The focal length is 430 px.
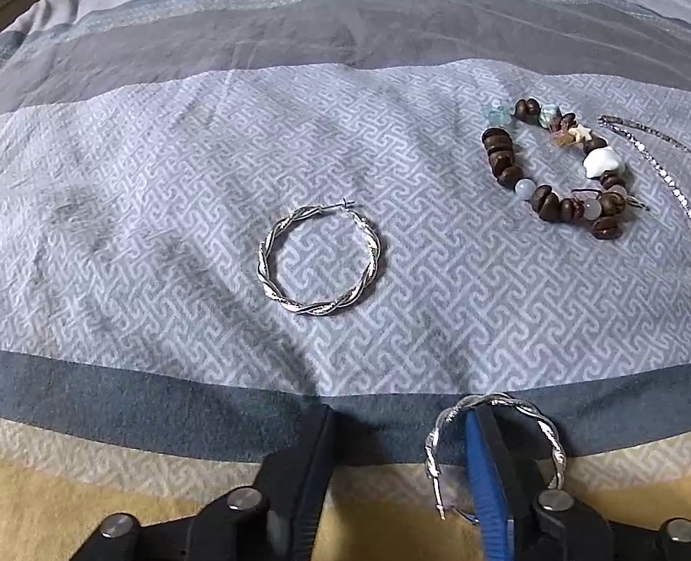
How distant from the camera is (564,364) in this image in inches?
4.27

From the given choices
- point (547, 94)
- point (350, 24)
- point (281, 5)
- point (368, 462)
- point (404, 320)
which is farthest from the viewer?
point (281, 5)

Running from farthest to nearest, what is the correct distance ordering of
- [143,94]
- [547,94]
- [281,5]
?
1. [281,5]
2. [143,94]
3. [547,94]

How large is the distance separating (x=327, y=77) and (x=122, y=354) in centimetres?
16.6

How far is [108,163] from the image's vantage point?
0.178 metres

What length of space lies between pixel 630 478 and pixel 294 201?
137mm

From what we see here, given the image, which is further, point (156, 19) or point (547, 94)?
point (156, 19)

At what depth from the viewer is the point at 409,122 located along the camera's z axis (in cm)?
17.4

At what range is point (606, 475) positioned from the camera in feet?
0.294

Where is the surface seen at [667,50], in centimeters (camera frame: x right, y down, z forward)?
(25.2, -19.7, 24.2)

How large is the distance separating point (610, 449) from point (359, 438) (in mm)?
68

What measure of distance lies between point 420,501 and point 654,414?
7.2 cm

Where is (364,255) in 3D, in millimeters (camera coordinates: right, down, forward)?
(6, -8, 134)

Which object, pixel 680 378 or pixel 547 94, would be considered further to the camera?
pixel 547 94

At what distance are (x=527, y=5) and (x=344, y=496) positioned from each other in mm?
367

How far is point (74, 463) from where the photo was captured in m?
0.098

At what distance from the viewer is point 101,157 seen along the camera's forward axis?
0.182 meters

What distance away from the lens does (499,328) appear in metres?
0.116

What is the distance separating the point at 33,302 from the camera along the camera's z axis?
0.426ft

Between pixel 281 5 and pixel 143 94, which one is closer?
pixel 143 94

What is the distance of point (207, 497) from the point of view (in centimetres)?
9.6

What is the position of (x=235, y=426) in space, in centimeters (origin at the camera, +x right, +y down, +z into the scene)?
(-3.0, 3.8, 10.7)

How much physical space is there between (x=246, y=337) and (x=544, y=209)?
105 millimetres
